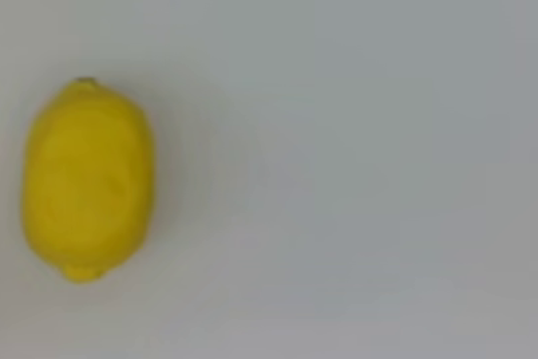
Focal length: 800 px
Operator: Distance from the jaw tips to the lemon along the approach axis in inches? Digits only.
Robot: 8
Operator: Operator question: is the lemon on the right of the gripper? True or false?
Robot: false
